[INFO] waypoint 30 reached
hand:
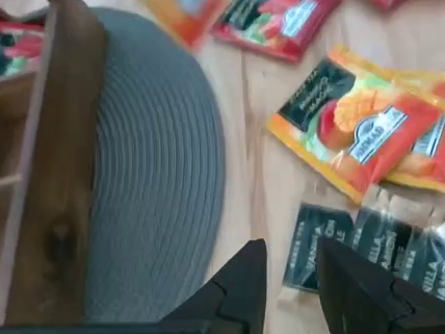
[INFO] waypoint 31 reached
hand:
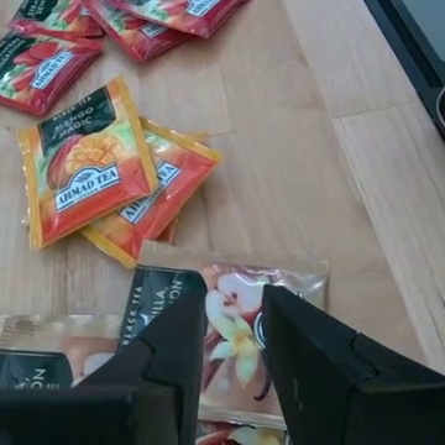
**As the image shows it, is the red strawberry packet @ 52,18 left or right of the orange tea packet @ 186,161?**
left

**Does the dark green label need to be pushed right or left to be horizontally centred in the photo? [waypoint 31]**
right

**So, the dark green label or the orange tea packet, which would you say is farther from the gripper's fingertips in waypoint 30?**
the dark green label

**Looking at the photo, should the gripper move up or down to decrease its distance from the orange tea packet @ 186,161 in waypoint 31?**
up

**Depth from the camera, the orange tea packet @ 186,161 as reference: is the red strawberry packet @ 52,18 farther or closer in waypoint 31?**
farther

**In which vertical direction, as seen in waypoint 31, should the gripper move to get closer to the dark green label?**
down

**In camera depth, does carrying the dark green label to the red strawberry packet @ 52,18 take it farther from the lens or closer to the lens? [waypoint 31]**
farther

